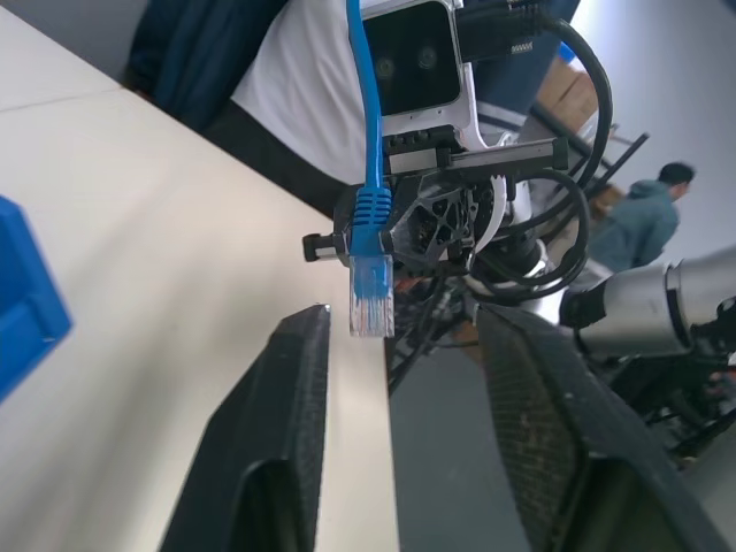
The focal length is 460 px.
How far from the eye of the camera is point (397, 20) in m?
0.174

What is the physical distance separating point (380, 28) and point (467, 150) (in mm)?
60

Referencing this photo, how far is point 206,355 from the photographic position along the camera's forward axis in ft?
1.012

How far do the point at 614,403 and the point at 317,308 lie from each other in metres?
0.058

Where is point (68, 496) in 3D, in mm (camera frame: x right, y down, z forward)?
(-131, 96, 196)

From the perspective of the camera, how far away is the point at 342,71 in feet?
2.685

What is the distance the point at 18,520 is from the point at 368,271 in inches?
7.07

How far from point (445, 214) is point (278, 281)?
292mm

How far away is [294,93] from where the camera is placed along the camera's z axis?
2.765ft

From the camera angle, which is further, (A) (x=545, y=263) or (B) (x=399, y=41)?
(A) (x=545, y=263)

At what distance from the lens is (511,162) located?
0.579 ft

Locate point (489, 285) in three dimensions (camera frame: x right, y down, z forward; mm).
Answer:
(86, 5, 319)

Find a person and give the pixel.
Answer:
[651,214]

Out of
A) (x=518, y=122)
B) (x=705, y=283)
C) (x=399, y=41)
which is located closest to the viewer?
(x=399, y=41)

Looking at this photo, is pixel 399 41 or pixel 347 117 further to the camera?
pixel 347 117

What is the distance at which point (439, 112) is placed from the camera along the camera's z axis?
185mm

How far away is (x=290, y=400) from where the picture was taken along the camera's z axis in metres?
0.067

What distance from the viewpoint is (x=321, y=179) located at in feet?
2.910
